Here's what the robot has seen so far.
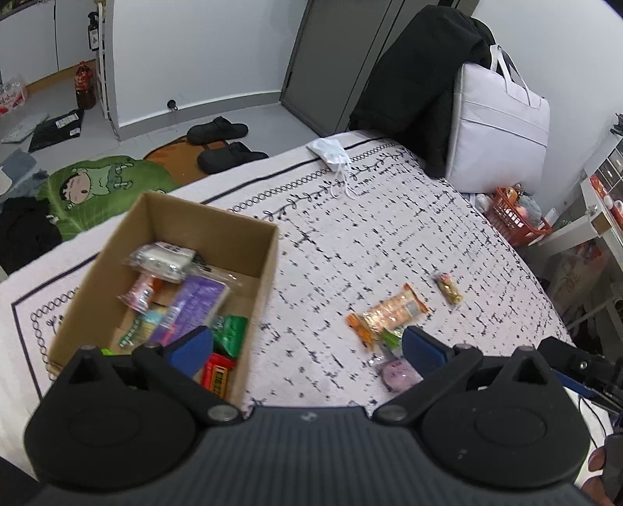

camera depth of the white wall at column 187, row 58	97.8 cm
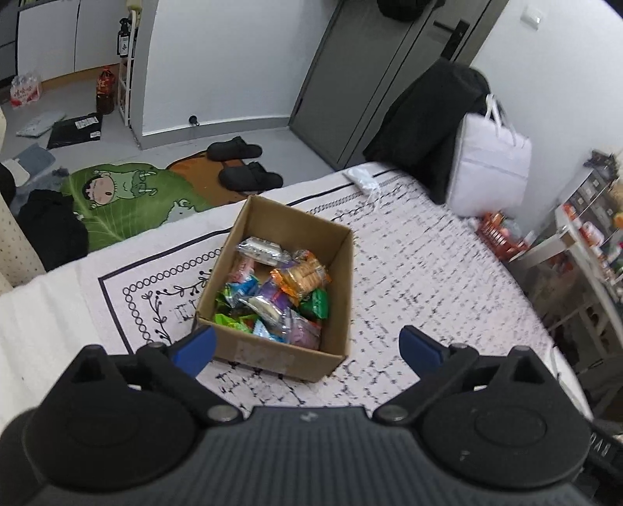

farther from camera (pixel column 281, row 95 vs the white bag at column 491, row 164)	Pixel column 281, row 95
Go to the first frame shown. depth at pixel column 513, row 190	56.0 cm
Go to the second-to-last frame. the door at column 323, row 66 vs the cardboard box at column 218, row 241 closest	The cardboard box
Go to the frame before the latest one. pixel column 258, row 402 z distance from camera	27.2 cm
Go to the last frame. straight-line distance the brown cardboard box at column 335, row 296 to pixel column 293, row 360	11.7 cm
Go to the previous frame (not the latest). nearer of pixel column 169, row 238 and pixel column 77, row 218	Pixel column 169, row 238
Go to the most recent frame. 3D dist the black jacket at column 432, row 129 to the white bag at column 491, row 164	21.3 cm
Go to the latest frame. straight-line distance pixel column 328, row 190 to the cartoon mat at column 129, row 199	83.0 cm
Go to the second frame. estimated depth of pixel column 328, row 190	61.1 cm
